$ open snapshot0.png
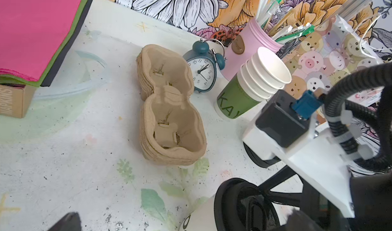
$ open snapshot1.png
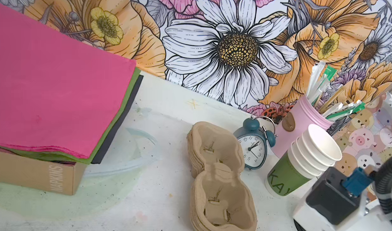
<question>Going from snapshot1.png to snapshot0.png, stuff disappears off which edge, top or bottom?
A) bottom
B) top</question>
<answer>B)</answer>
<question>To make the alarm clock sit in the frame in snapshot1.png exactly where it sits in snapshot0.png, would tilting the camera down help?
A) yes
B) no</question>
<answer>A)</answer>
